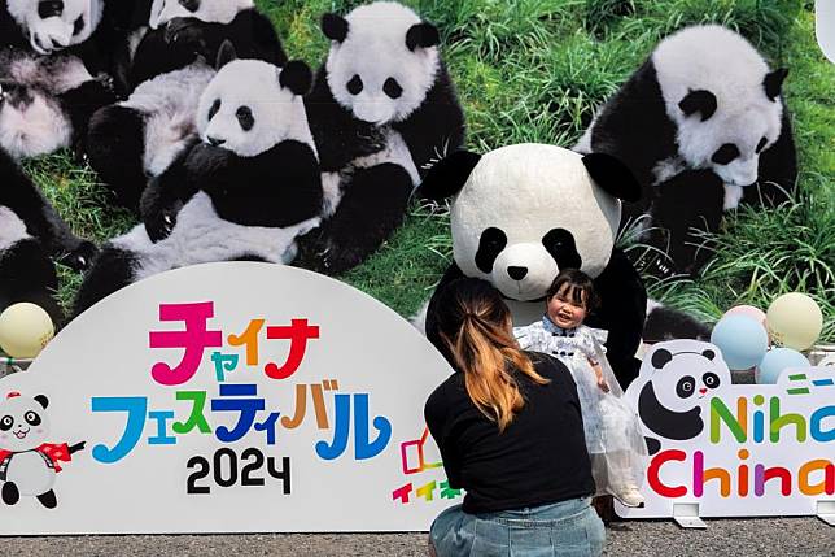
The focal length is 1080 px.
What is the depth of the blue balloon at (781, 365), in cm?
454.9
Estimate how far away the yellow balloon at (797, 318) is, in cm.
485.9
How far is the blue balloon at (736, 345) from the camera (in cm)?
462.5
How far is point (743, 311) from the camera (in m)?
5.131
